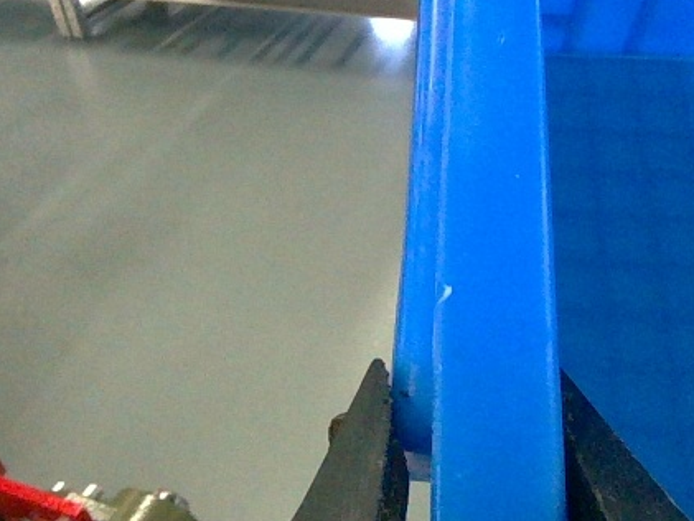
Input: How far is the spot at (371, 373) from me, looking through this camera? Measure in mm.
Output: 94 mm
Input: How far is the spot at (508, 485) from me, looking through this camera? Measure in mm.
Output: 72 mm
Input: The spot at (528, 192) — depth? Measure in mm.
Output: 86 mm
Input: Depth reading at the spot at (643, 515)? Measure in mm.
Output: 68 mm
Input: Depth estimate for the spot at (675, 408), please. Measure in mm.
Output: 227 mm
